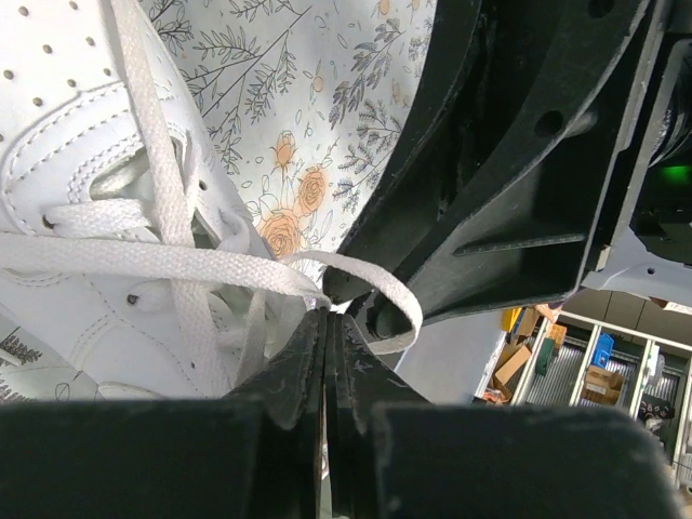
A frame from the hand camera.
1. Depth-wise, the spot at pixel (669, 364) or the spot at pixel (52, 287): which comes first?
the spot at pixel (52, 287)
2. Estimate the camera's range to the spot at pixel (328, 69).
284 mm
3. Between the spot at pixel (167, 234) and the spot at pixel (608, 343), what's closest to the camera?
the spot at pixel (167, 234)
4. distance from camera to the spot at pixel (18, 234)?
105 mm
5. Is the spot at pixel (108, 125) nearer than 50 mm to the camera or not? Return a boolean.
false
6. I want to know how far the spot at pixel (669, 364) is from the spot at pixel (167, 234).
4935 mm
